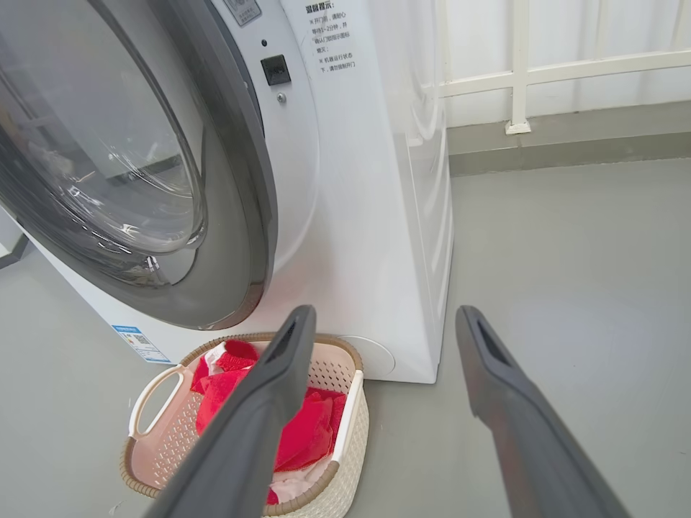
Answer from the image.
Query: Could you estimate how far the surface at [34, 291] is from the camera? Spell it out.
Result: Fifty-four inches
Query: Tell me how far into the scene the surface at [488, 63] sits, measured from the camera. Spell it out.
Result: Forty-five inches
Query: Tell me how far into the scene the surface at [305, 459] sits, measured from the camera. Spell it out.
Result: Nineteen inches
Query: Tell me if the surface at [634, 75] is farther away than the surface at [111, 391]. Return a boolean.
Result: True
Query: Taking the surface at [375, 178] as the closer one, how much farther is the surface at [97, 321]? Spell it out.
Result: Twenty-seven inches
